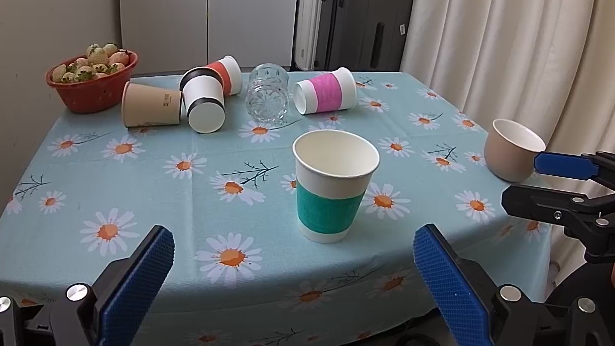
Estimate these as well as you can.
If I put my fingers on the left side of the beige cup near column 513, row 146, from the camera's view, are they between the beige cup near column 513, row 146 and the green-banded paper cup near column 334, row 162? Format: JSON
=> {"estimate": "yes"}
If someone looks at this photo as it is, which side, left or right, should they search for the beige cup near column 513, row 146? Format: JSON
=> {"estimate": "right"}
